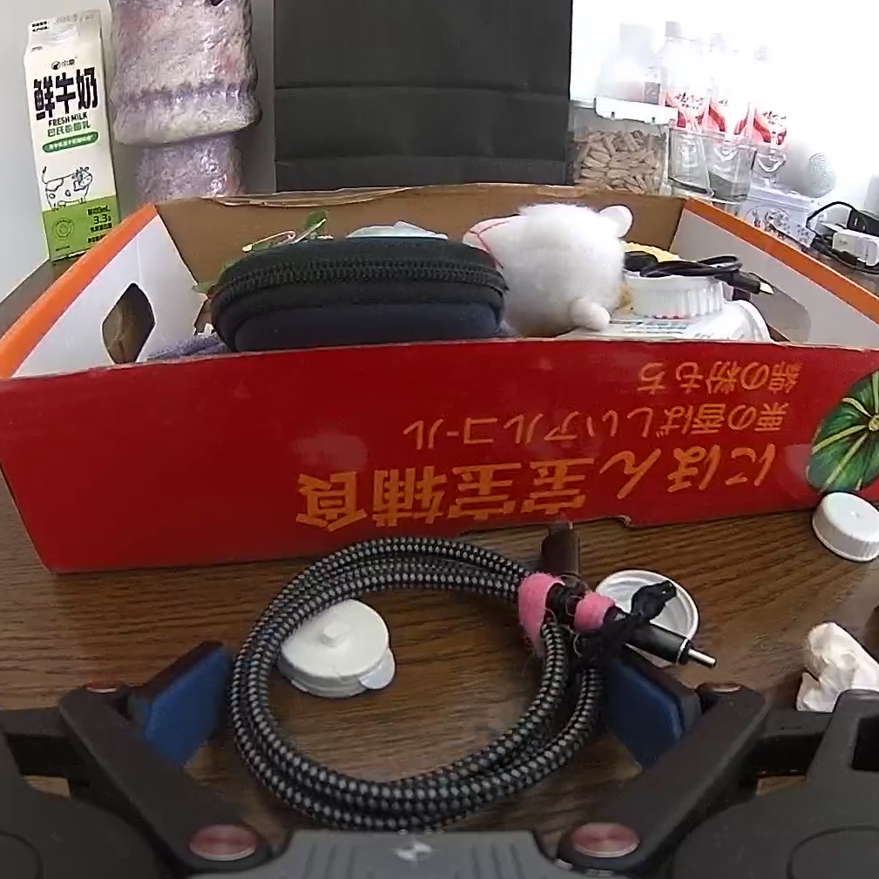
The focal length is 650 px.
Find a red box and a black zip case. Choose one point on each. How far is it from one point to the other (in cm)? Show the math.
Red box: pixel (335, 468), depth ≈ 17.2 cm
Black zip case: pixel (361, 298), depth ≈ 14.4 cm
Difference across the image ≈ 3.9 cm
Depth difference = 17.2 - 14.4 = 2.8 cm
Straight-line distance = √(difference across the image² + depth difference²) = √(3.9² + 2.8²) = 4.8 cm
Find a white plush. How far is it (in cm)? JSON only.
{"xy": [562, 259], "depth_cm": 22.3}
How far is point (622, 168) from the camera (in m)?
0.54
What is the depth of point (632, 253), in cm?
24.3
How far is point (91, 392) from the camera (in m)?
0.15
